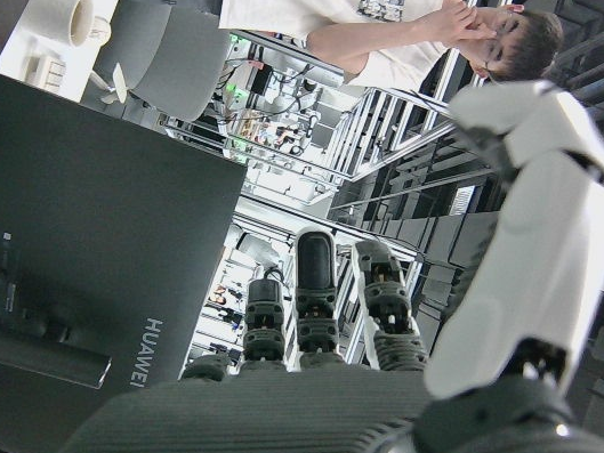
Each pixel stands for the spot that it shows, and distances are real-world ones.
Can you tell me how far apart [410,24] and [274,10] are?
1.114 feet

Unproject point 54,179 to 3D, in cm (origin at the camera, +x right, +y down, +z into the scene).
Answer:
(-27.6, -5.2, 58.0)

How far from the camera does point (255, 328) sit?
212mm

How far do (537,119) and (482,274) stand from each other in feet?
0.128

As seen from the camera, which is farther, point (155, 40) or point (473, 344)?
point (155, 40)

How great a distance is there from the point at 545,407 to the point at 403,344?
114mm

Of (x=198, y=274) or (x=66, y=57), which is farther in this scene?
(x=66, y=57)

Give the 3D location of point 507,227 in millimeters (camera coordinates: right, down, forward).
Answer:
(42, 0, 109)

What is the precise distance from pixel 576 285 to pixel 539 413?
2.6 centimetres

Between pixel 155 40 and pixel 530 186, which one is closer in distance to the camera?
pixel 530 186

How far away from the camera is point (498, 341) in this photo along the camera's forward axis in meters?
0.098

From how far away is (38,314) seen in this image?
25.13 inches

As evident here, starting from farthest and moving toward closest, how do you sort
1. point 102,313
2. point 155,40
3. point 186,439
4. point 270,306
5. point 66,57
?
point 155,40
point 66,57
point 102,313
point 270,306
point 186,439

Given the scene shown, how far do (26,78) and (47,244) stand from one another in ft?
1.213

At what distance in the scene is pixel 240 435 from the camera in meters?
0.096

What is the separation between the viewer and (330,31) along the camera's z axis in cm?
135.9

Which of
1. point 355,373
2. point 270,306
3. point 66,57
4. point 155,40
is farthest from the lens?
point 155,40

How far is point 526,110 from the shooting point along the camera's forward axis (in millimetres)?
124

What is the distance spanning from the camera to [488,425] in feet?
0.290

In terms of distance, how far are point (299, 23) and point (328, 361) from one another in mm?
1292

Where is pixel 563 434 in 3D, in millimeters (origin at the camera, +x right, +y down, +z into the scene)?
(39, 31, 79)

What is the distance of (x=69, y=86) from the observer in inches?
41.08

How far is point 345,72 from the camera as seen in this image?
4.685ft
